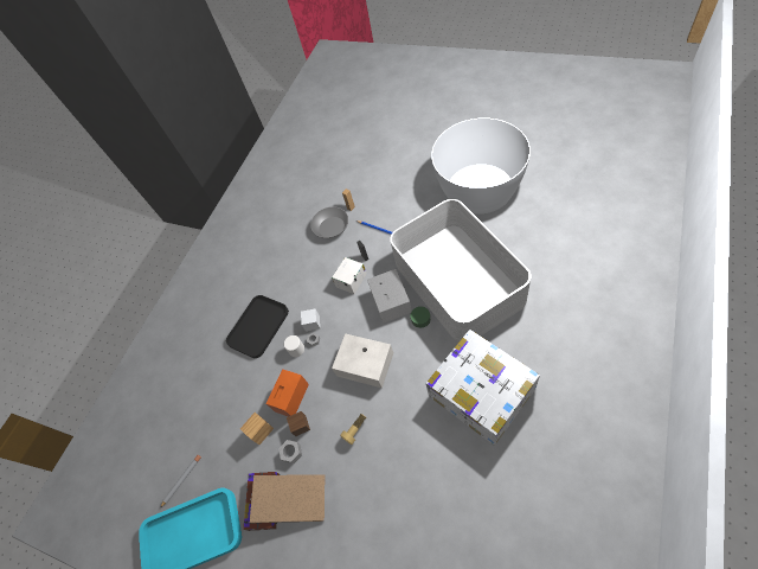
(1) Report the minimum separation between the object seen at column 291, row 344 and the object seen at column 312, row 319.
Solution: 2.9 cm.
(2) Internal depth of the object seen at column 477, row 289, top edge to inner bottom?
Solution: 9.5 cm.
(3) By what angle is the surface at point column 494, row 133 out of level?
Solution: 80 deg.
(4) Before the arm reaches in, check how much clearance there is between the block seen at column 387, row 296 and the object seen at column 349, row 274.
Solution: 3.1 cm.
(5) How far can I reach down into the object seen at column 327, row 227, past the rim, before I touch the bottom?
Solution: 2.3 cm.
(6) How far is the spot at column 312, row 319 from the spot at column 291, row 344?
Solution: 7.2 cm.
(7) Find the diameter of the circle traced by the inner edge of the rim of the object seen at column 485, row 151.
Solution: 22.2 cm.
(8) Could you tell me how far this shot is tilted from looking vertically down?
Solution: 33 deg.
